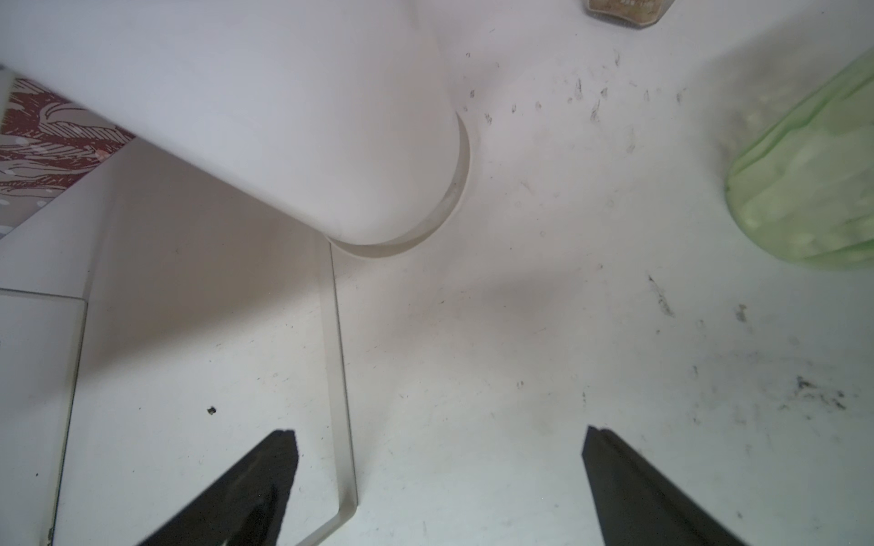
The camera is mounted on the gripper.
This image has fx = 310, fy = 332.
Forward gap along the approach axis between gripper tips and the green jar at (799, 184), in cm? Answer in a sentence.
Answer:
The remaining forward travel before the fingers are even with the green jar at (799, 184) is 6.4 centimeters.
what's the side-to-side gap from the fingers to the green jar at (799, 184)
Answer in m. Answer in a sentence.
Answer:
The left-right offset of the green jar at (799, 184) with respect to the end effector is 0.146 meters to the right.
